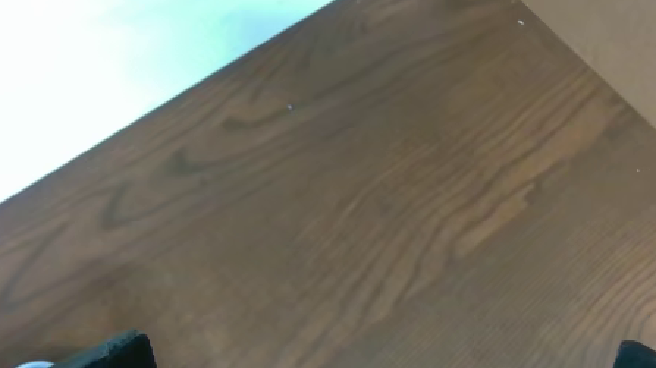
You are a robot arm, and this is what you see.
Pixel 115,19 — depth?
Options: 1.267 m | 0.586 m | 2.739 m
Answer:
0.586 m
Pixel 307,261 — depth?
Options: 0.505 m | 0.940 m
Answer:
0.505 m
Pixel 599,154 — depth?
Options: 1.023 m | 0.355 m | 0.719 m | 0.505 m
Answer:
0.505 m
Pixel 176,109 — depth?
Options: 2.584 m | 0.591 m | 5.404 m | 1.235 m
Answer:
0.591 m
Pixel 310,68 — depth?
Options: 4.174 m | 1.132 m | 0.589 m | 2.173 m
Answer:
0.589 m
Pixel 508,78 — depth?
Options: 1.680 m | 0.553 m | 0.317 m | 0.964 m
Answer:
0.553 m
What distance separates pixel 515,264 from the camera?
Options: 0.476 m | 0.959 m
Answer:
0.476 m
